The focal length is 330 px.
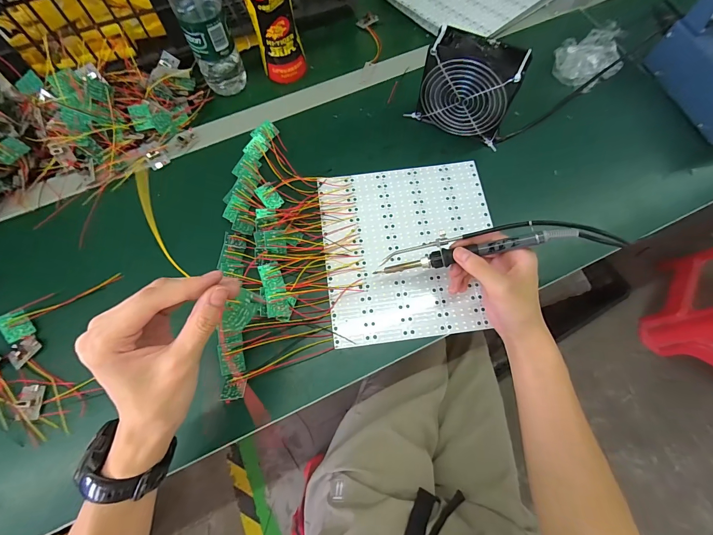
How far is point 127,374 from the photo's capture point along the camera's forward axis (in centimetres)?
21.7

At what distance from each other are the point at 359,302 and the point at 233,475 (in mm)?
895

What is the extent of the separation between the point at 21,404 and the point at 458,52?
644 millimetres

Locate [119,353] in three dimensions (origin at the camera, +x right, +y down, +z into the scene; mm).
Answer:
(-156, 57, 214)

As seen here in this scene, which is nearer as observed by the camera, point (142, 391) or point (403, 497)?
point (142, 391)

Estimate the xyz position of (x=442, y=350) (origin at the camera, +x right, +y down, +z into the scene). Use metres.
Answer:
(0.151, 0.147, 0.576)

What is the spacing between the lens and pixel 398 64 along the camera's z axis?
54.2cm

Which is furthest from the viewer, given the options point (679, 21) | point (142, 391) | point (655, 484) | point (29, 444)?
point (655, 484)

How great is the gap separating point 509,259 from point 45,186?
0.628 m

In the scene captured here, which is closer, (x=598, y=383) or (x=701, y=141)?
(x=701, y=141)

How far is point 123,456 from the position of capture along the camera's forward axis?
238 mm

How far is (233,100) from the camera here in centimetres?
53.8

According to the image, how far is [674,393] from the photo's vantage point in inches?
41.45

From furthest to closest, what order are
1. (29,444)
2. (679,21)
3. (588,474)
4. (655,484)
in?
(655,484)
(679,21)
(29,444)
(588,474)

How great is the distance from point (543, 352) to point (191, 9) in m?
0.631

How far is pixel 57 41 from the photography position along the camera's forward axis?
0.475m

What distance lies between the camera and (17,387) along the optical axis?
37.3cm

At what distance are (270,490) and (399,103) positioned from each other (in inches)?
42.38

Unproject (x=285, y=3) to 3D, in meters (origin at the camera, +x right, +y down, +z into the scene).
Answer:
(-0.098, -0.362, 0.449)

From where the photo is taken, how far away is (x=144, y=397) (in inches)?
8.78

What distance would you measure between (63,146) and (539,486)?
733mm

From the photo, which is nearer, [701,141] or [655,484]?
[701,141]

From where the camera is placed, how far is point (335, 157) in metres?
0.485
